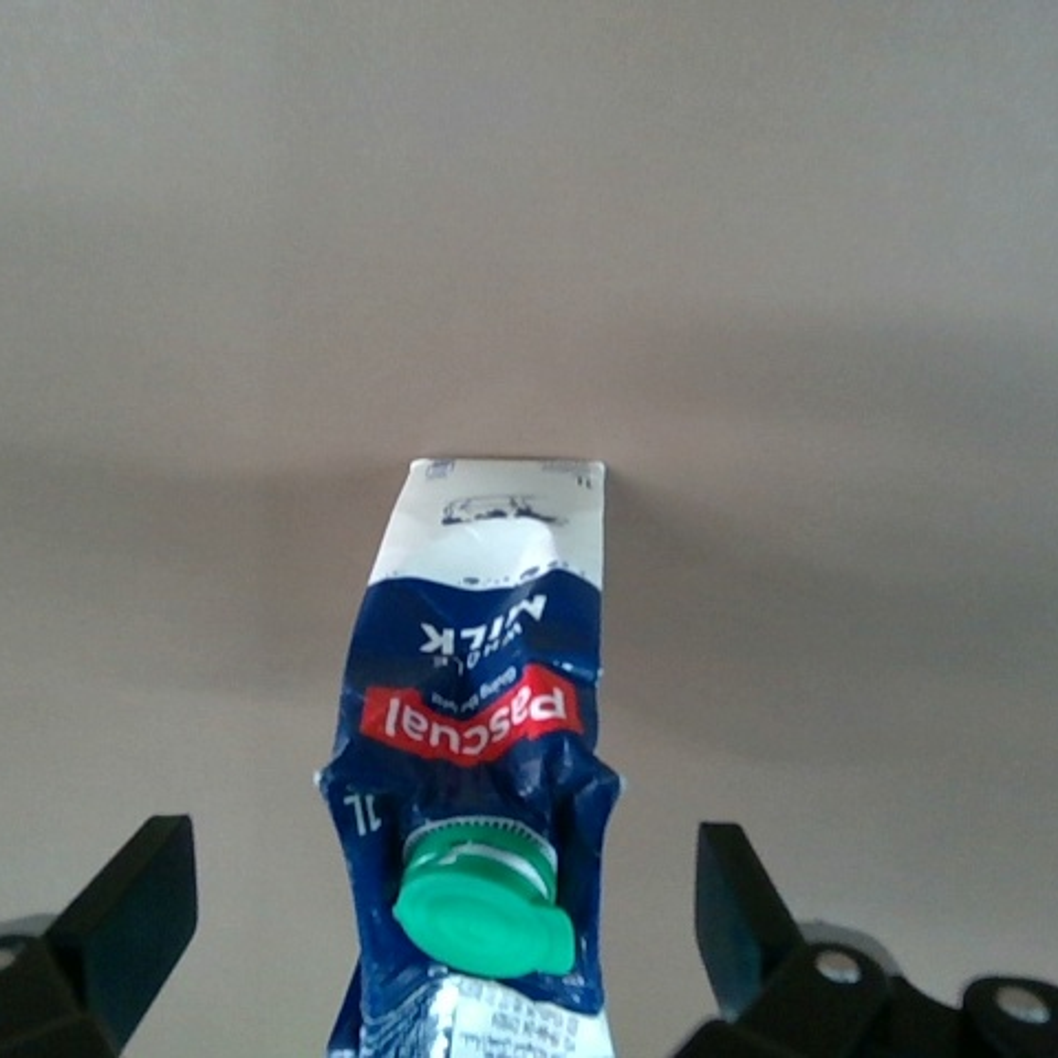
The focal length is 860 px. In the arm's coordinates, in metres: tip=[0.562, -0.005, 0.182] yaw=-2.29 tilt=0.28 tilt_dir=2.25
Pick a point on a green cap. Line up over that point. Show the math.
Green cap: pixel (477, 893)
Where the gripper would land: (453, 842)
Gap right in the picture ≈ 0.006 m
Gap up in the picture ≈ 0.000 m
Picture right, in the arm's axes = (cos(yaw), sin(yaw)) = (cos(-2.29), sin(-2.29)) = (-0.659, -0.752)
Picture up, in the arm's axes = (-sin(yaw), cos(yaw)) = (0.752, -0.659)
Move = gap right · picture right + gap up · picture up = 0.006 · (-0.659, -0.752) + 0.000 · (0.752, -0.659) = (-0.004, -0.005) m
Target = tip + move = (0.562, -0.005) + (-0.004, -0.005) = (0.558, -0.010) m
Length of the move = √((-0.004)² + (-0.005)²) = 0.006 m
Lined up before the move (within 0.02 m)? 0.006 < 0.02, so yes
